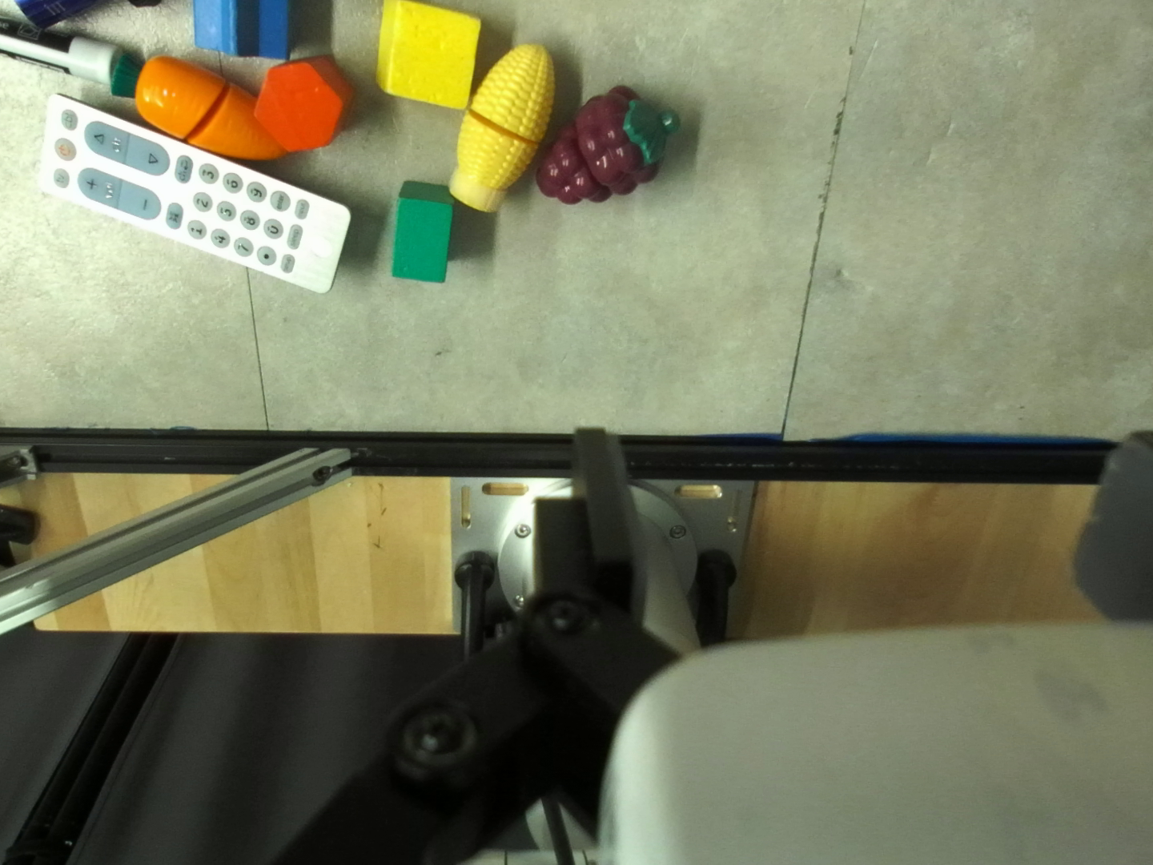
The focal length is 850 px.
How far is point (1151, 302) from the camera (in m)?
0.471
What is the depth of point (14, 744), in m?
1.007
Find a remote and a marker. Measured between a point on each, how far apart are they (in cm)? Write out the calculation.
Remote: pixel (118, 169), depth ≈ 41.7 cm
Marker: pixel (76, 55), depth ≈ 39.6 cm
Gap across the image ≈ 4.7 cm
Depth gap = 41.7 − 39.6 = 2.1 cm
Total distance = √(gap across the image² + depth gap²) = √(4.7² + 2.1²) = 5.1 cm
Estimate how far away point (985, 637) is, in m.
0.081
